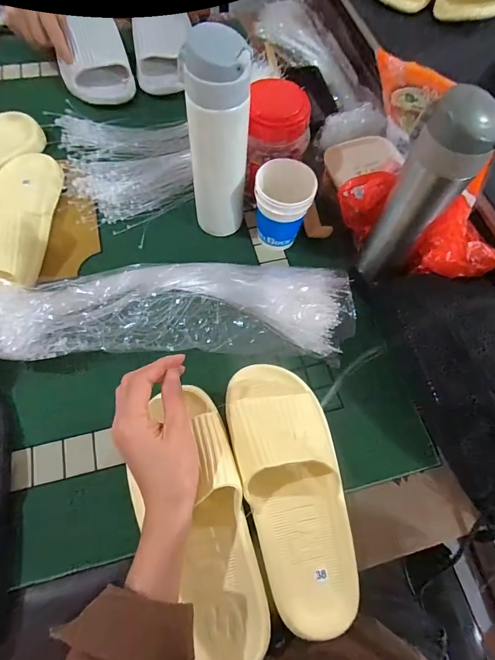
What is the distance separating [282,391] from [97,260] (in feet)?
0.993

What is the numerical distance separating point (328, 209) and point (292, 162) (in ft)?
0.435

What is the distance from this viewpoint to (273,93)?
0.422 m

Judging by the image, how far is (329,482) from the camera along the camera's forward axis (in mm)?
365

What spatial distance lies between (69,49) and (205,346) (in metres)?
0.547

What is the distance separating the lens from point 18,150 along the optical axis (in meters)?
0.545

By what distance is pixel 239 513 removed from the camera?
33.9 centimetres

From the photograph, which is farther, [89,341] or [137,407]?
[89,341]

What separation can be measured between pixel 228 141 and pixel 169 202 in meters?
0.181

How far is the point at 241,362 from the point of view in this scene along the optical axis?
437mm

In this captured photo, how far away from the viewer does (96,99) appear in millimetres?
615

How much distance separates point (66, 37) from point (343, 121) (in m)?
0.459

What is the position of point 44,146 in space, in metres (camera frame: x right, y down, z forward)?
(-0.313, -0.282, 0.561)

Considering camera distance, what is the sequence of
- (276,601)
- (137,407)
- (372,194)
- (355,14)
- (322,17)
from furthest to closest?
1. (322,17)
2. (355,14)
3. (372,194)
4. (276,601)
5. (137,407)

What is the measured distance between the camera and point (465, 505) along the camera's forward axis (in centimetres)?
38.4

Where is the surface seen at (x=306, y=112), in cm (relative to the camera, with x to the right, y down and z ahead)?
(7.1, -26.1, 43.7)

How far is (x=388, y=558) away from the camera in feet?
1.199

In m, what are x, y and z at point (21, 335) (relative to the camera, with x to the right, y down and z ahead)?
(-0.238, 0.006, 0.386)

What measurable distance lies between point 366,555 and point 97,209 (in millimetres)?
535

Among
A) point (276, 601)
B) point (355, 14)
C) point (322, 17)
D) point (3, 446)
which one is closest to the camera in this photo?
point (276, 601)

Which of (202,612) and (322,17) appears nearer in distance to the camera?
(202,612)

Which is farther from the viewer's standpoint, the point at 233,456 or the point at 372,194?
the point at 372,194

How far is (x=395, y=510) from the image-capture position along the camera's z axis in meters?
0.384
